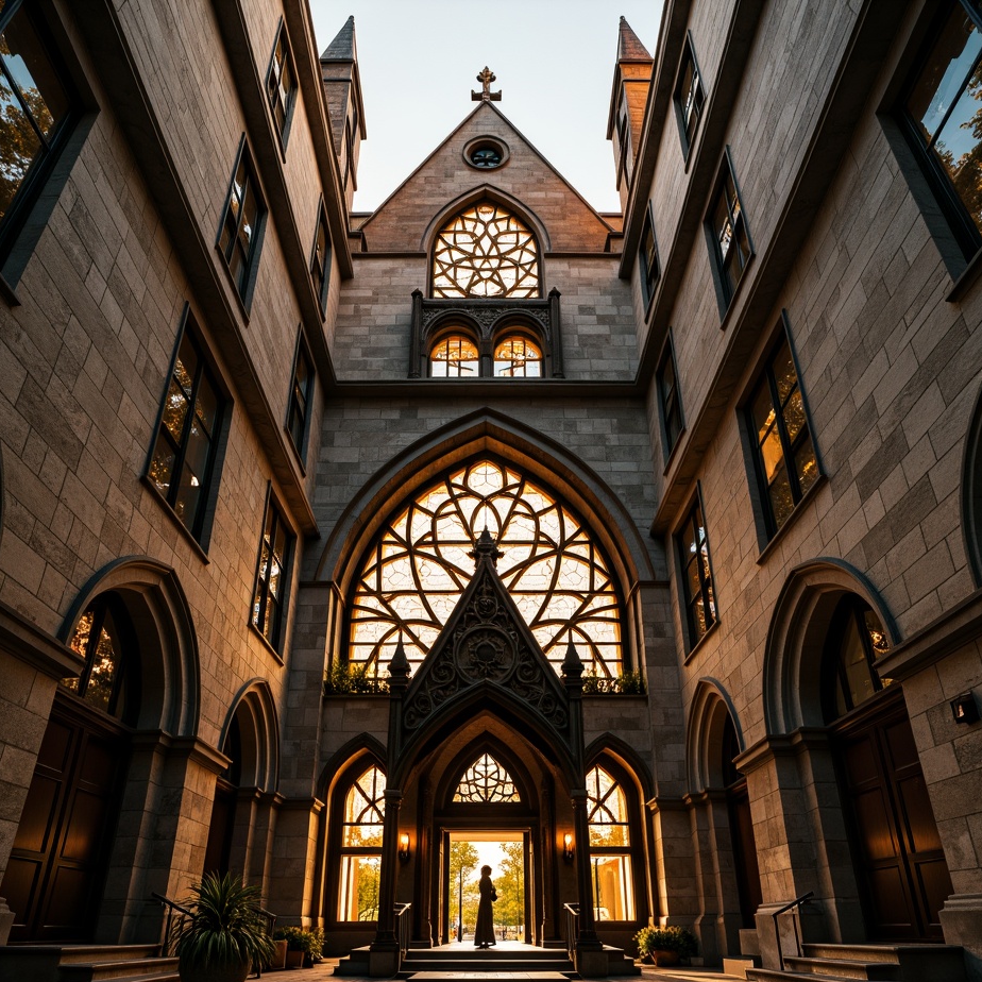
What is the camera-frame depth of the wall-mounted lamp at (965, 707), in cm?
623.0
